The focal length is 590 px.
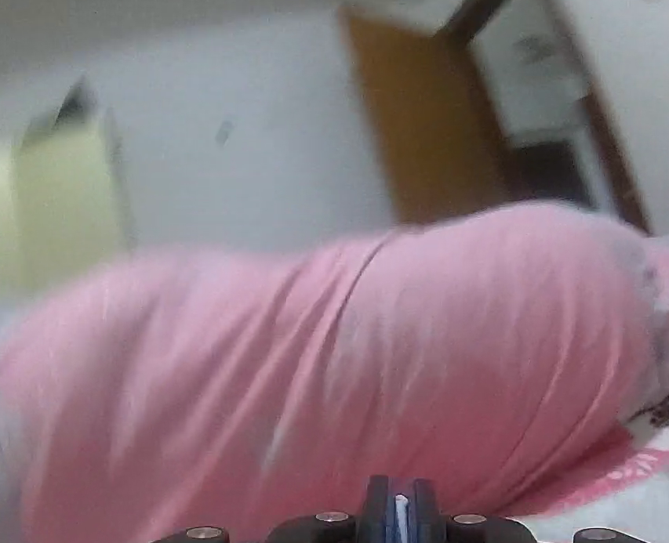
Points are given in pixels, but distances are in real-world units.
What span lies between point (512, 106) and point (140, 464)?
2.61 m

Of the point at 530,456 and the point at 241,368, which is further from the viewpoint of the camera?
the point at 530,456

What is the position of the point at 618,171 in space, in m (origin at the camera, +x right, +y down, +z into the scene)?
(0.970, -0.373, 1.864)

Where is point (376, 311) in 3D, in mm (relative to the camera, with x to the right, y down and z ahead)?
(29, 28, 412)

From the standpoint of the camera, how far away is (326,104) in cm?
246.0

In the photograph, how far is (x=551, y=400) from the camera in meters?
0.46

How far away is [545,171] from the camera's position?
2.60m

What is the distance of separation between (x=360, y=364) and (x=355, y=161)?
2.11m

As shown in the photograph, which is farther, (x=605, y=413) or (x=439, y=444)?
(x=605, y=413)

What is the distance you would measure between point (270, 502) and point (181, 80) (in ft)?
7.54

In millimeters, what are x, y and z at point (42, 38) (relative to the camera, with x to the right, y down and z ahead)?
(-1294, -1059, 2227)

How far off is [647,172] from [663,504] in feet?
6.02

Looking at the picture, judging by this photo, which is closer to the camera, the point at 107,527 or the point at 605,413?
the point at 107,527

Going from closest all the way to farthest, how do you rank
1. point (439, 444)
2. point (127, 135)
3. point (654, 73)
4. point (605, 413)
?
point (439, 444) < point (605, 413) < point (654, 73) < point (127, 135)

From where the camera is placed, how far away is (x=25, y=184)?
1748 mm

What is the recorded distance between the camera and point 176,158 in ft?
7.53

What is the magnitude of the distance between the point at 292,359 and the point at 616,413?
340 millimetres

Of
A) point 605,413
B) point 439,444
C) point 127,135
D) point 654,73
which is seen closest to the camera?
point 439,444

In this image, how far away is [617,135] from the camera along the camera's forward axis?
1.81 meters

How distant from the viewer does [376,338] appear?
0.40 m

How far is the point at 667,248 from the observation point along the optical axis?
2.446 feet

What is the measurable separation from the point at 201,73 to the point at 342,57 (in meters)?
0.62

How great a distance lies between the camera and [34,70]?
220.9cm
